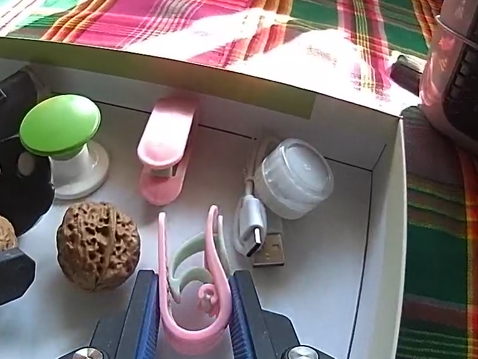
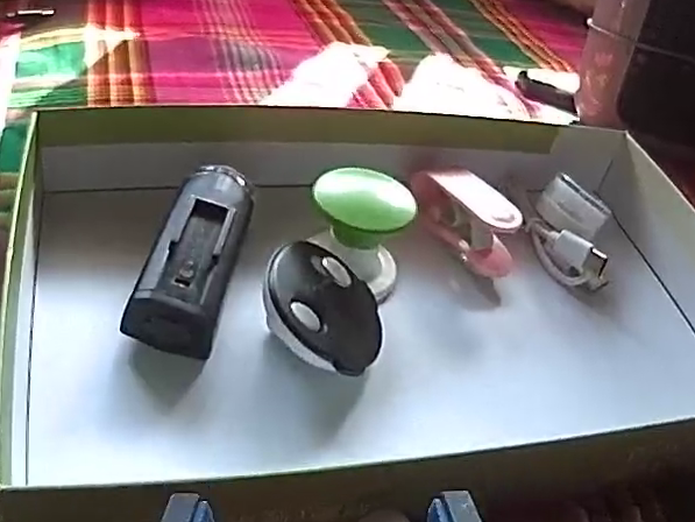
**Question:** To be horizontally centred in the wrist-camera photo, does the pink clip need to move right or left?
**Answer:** left

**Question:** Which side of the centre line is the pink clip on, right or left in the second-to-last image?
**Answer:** left

